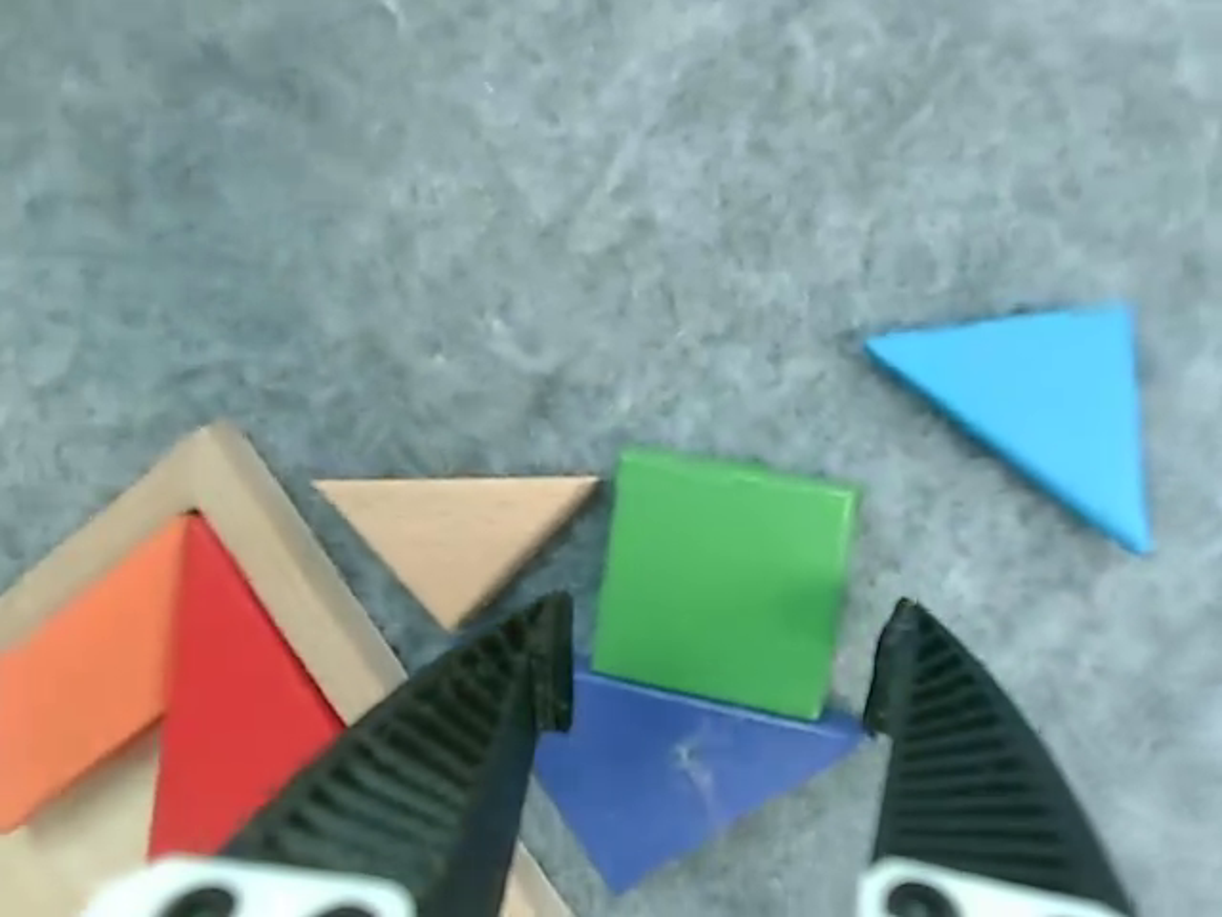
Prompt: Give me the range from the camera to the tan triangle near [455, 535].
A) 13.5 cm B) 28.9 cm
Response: A

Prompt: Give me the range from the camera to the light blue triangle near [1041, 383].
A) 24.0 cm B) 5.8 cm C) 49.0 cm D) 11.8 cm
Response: D

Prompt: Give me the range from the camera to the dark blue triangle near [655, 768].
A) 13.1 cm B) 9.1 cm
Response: A

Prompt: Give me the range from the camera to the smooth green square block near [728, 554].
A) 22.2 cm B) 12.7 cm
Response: B

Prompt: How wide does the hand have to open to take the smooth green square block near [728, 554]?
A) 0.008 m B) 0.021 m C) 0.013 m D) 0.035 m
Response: D

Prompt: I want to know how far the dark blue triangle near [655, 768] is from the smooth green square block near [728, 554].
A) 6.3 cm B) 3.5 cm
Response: B

